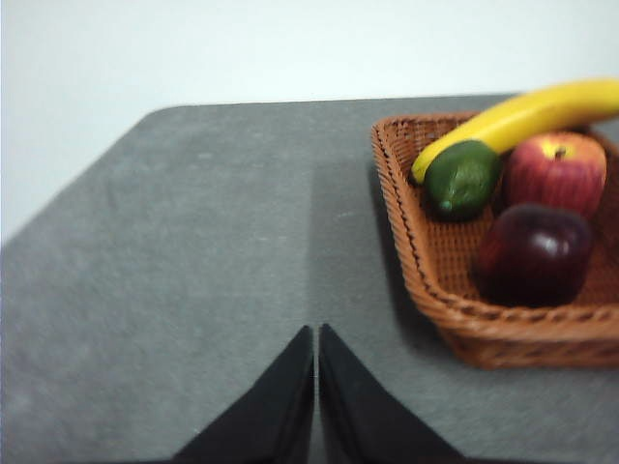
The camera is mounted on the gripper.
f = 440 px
the wicker basket at x=454, y=318 lateral position vs fingertips (cm; use signs: + is right) = +6.3
fingertips to the wicker basket at x=454, y=318 along approach axis (cm) = 7.4
